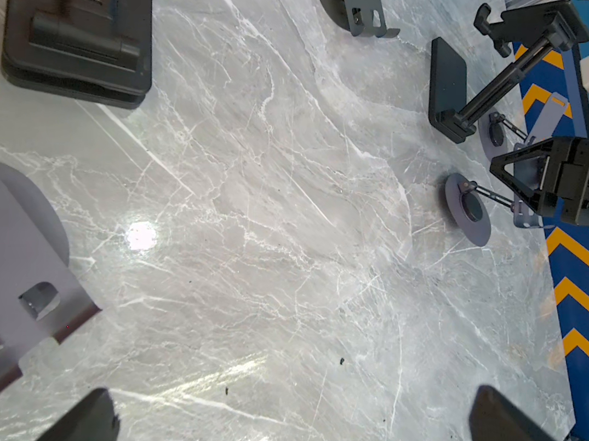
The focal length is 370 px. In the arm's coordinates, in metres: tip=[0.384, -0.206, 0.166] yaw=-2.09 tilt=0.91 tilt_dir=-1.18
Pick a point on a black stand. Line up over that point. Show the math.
Black stand: at (549, 28)
Going straight down, the gripper lands at: (133, 340)
Error right in the picture ≈ 0.332 m
Error up in the picture ≈ 0.259 m
Picture right, in the arm's axes = (cos(yaw), sin(yaw)) = (cos(-2.09), sin(-2.09)) = (-0.496, -0.868)
Picture up, in the arm's axes = (-sin(yaw), cos(yaw)) = (0.868, -0.496)
Move = error right × picture right + error up × picture up = 0.332 × (-0.496, -0.868) + 0.259 × (0.868, -0.496) = (0.060, -0.417) m
Target = tip + move = (0.384, -0.206) + (0.060, -0.417) = (0.444, -0.623) m
Length of the move = √(0.060² + (-0.417)²) = 0.421 m
Lined up to begin with (within 0.02 m)? 0.421 ≥ 0.02, so no
